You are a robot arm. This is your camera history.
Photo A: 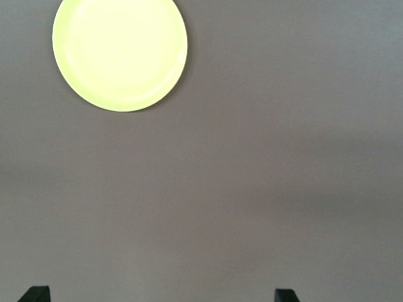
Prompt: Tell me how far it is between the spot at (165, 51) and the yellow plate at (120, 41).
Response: From the spot at (165, 51) to the yellow plate at (120, 41) it is 6.5 centimeters.

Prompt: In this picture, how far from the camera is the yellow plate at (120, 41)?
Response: Measured from the camera, the yellow plate at (120, 41) is 53.7 centimeters away.

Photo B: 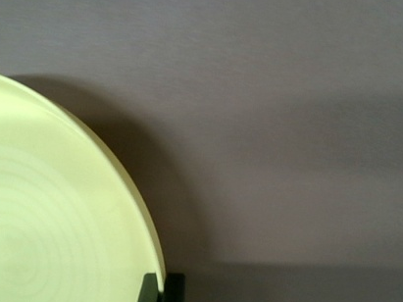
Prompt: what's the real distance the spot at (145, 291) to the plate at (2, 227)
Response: The vector from the spot at (145, 291) to the plate at (2, 227) has a length of 9.3 centimeters.

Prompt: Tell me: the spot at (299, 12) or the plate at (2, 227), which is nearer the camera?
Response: Of the spot at (299, 12) and the plate at (2, 227), nearest the camera position is the spot at (299, 12).

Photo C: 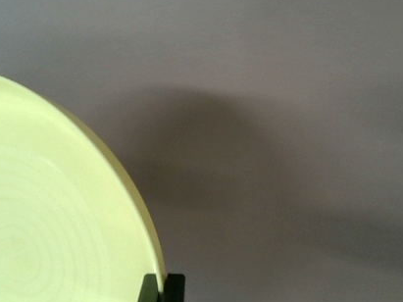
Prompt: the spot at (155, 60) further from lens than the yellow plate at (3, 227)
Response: Yes.

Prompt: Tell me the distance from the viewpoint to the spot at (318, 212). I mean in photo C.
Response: The picture puts the spot at (318, 212) at a depth of 26.5 centimeters.

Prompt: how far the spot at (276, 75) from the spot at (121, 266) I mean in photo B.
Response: The estimated distance from the spot at (121, 266) to the spot at (276, 75) is 10.7 centimeters.

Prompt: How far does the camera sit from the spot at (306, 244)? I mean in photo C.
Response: The range from the camera to the spot at (306, 244) is 27.6 centimeters.

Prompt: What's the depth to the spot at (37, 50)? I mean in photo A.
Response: The camera depth at the spot at (37, 50) is 53.9 centimeters.

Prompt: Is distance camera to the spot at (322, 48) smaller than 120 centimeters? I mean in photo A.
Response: Yes.

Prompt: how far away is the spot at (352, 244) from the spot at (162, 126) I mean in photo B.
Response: The Euclidean distance from the spot at (162, 126) to the spot at (352, 244) measures 9.4 centimeters.

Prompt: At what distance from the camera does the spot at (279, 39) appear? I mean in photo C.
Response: The picture puts the spot at (279, 39) at a depth of 23.9 centimeters.

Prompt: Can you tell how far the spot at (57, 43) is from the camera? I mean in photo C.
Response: The distance from the camera to the spot at (57, 43) is 29.3 centimeters.

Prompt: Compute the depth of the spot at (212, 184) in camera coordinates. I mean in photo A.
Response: The distance from the camera to the spot at (212, 184) is 60.5 centimeters.

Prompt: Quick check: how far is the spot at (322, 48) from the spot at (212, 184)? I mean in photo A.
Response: The 3D distance between the spot at (322, 48) and the spot at (212, 184) comes to 26.0 centimeters.

